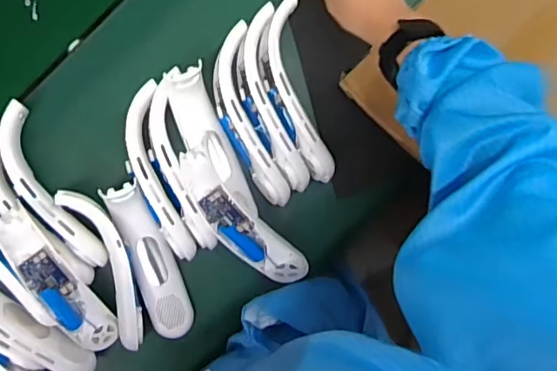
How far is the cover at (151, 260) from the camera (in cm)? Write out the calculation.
Edge pixels: (120, 187), (182, 337)
Actual size: about 18.6 cm
Apparent size = sqrt((182 - 120)^2 + (337 - 187)^2) = 162 px
Focal length: about 520 px
Distance from the camera = focal length * actual size / apparent size = 520 * 18.6 / 162 = 59.7 cm
